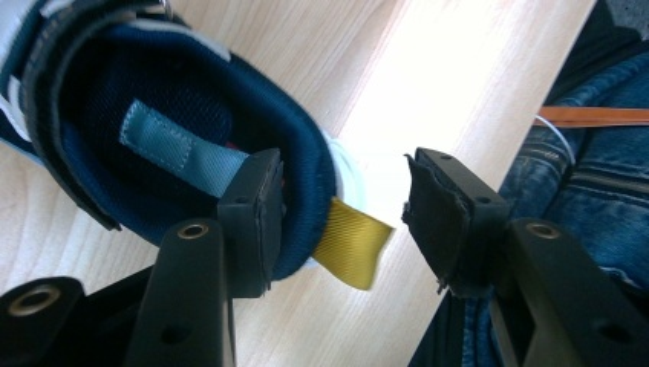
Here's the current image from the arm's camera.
Which of the spot at pixel (502, 217) or the spot at pixel (608, 136) is the shorter distance from the camera? -> The spot at pixel (502, 217)
If I'm looking through this camera, how far away is the spot at pixel (81, 181)? Round it. -> 13 centimetres
Depth to the spot at pixel (472, 42), please. Round it. -> 21 centimetres
Given the spot at pixel (329, 124) and the spot at pixel (305, 236), return the one farther from the camera. -> The spot at pixel (329, 124)
